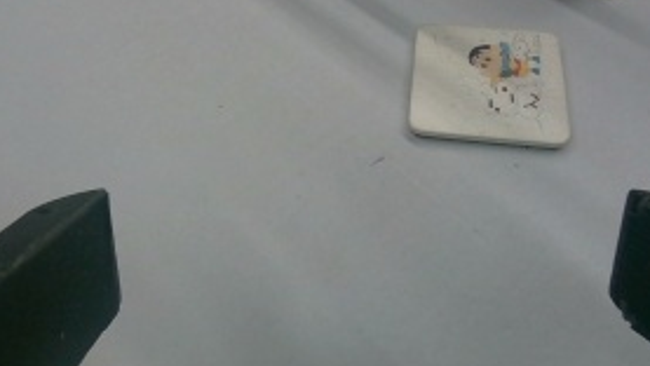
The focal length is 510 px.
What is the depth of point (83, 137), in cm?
20.4
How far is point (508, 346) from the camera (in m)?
0.150
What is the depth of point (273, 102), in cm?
20.6
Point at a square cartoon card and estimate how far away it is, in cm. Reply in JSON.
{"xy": [489, 97], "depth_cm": 19.5}
